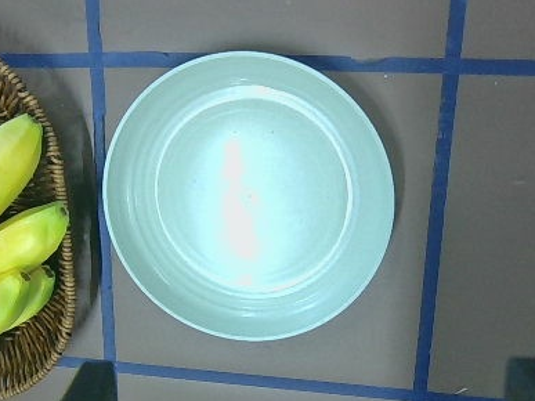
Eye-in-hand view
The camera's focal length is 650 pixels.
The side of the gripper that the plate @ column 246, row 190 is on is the left.
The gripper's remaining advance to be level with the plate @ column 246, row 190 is 29.3 centimeters.
